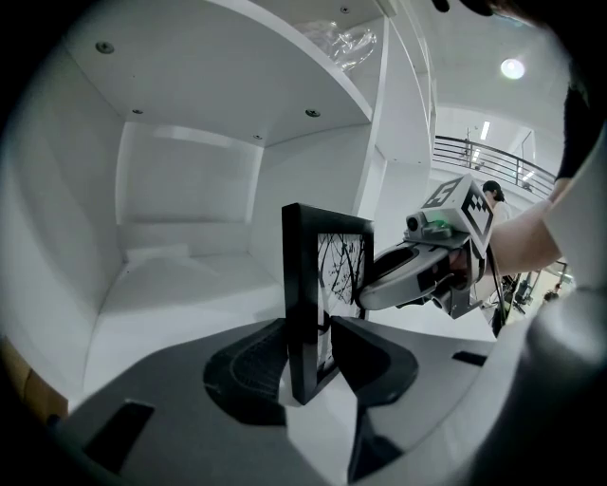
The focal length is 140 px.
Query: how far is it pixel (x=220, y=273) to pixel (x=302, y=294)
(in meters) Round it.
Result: Roughly 0.19 meters.
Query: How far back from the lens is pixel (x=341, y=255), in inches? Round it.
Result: Roughly 4 inches.
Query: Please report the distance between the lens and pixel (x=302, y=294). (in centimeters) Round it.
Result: Roughly 8 centimeters.
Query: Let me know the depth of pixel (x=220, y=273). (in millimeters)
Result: Roughly 213 millimeters.
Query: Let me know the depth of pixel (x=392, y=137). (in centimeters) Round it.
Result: Roughly 44 centimeters.
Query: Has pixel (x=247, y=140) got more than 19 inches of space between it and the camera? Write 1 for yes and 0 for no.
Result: 0
